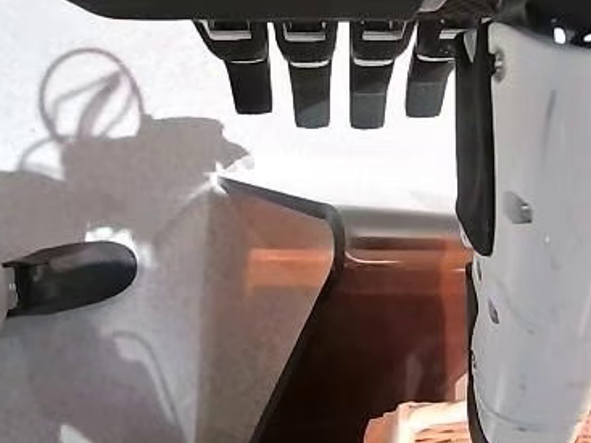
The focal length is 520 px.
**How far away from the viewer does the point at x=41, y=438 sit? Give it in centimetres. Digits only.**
57.8

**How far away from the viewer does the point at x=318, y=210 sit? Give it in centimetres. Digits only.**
32.7

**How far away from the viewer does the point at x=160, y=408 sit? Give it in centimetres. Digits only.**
61.2

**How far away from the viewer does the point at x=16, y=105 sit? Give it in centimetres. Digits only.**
56.4

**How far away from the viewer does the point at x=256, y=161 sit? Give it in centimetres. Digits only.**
64.8

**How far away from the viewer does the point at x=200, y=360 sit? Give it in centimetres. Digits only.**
62.5

